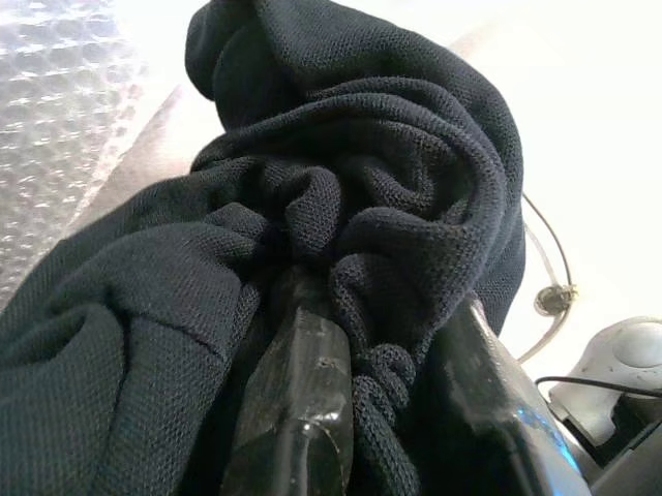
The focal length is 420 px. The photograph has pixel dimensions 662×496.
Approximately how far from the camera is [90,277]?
71 millimetres

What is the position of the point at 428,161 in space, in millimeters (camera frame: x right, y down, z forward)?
(17, -16, 74)

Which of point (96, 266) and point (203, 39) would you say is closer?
point (96, 266)

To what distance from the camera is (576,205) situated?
481 mm

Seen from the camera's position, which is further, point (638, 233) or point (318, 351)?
point (638, 233)

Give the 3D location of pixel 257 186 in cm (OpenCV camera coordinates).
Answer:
(-1.9, -1.5, 10.1)

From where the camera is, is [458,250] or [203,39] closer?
[458,250]

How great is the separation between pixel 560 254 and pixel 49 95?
516 mm

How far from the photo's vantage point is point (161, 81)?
0.539 feet

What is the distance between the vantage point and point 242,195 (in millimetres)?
102

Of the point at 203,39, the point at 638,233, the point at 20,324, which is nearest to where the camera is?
the point at 20,324

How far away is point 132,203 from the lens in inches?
4.04

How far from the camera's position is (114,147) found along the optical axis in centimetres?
17.0

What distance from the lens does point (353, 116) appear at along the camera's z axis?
0.084m

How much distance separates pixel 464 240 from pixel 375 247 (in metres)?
0.016

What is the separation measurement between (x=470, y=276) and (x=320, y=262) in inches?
1.27

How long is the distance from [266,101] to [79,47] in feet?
0.232

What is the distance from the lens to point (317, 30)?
95mm

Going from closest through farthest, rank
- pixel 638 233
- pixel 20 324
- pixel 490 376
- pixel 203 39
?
pixel 490 376
pixel 20 324
pixel 203 39
pixel 638 233

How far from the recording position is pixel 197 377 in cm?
6.4

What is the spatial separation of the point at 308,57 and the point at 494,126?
44 mm

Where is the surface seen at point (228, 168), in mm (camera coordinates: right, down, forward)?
(-26, -19, 100)
